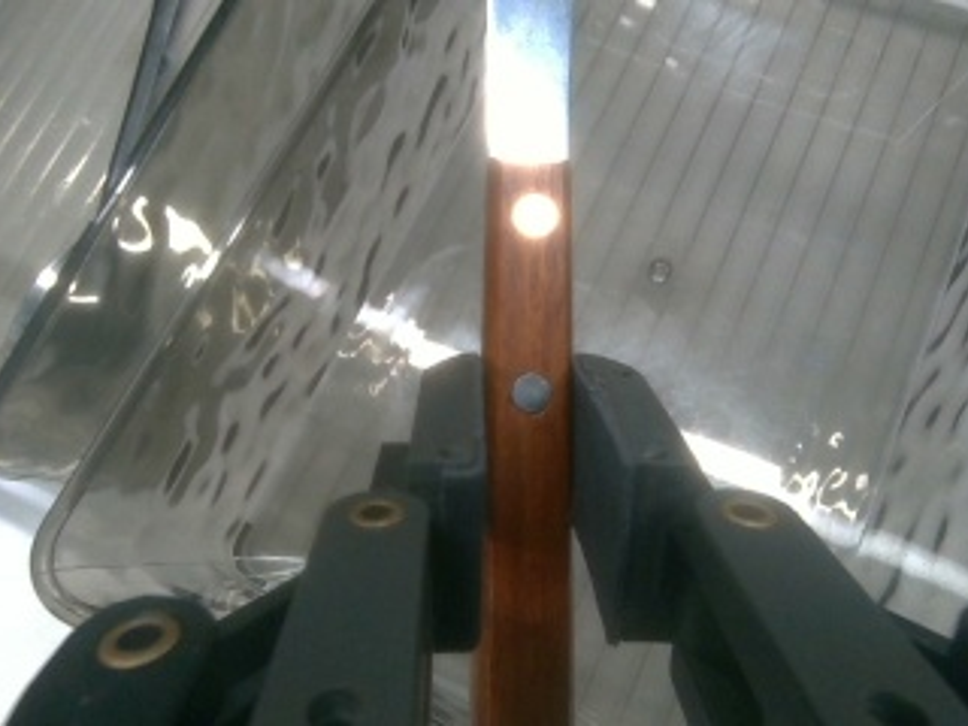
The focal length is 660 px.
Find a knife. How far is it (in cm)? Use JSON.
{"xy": [527, 273], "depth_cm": 8.5}
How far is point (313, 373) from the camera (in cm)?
17.6
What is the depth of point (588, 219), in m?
0.198
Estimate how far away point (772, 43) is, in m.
0.210
